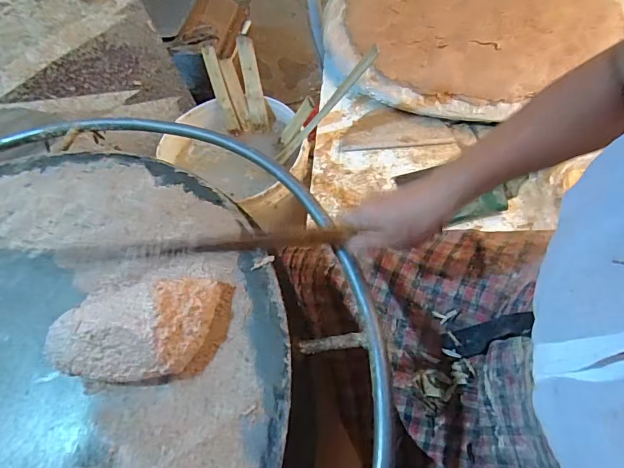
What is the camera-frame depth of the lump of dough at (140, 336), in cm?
40.7
